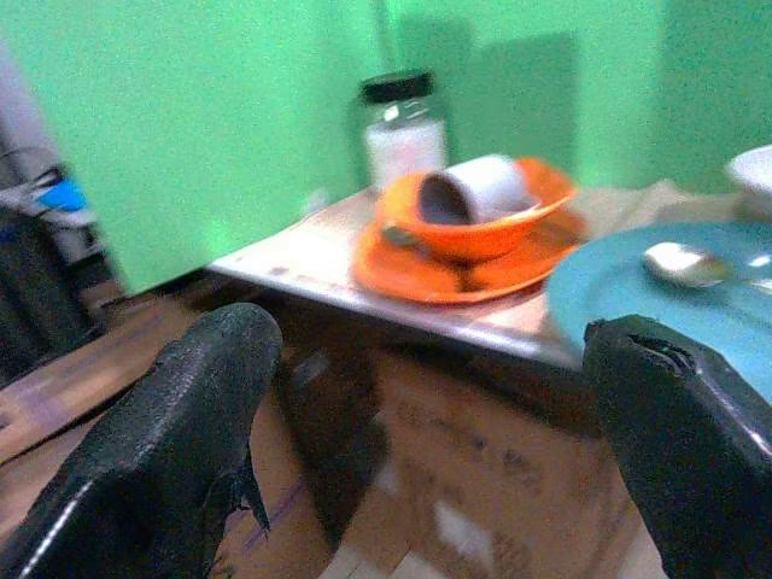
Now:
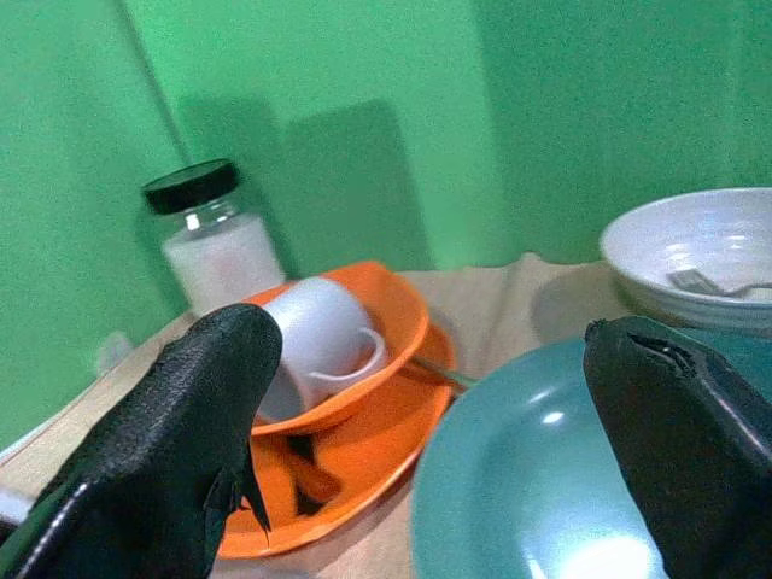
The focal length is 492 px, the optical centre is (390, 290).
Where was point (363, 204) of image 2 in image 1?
[530, 121]
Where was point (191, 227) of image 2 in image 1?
[388, 118]
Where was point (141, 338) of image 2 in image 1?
[334, 199]
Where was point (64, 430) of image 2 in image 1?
[283, 243]
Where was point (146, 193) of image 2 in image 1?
[363, 87]
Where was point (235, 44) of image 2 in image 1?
out of view
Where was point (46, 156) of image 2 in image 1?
[304, 46]
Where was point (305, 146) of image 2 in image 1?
[493, 66]
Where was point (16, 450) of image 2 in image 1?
[251, 249]
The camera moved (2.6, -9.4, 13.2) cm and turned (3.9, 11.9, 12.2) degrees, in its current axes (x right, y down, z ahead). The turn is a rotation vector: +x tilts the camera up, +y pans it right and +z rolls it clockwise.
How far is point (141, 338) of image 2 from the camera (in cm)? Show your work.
Match in image 1: (334, 199)
Lens distortion: small
With the camera's turn undone = (334, 199) rotated by (-3.9, -11.9, -12.2) degrees = (213, 255)
Disparity in y = 255 − 338 = -83 px
Pixels from centre = 255 − 290 = -35 px
Depth = (focal length × move down − pixels from centre × move ahead) / disparity = (492 × (-9.4) − (-35) × 13.2) / (-83) = (-4624.8 − (-462)) / (-83) = -4162.8 / (-83) = 50.2 cm
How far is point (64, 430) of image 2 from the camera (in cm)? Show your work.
Match in image 1: (283, 243)
Lens distortion: small
With the camera's turn undone = (283, 243) rotated by (-3.9, -11.9, -12.2) degrees = (166, 311)
Disparity in y = 311 − 430 = -119 px
Pixels from centre = 311 − 290 = 21 px
Depth = (focal length × move down − pixels from centre × move ahead) / disparity = (492 × (-9.4) − 21 × 13.2) / (-119) = (-4624.8 − 277.2) / (-119) = -4902 / (-119) = 41.2 cm
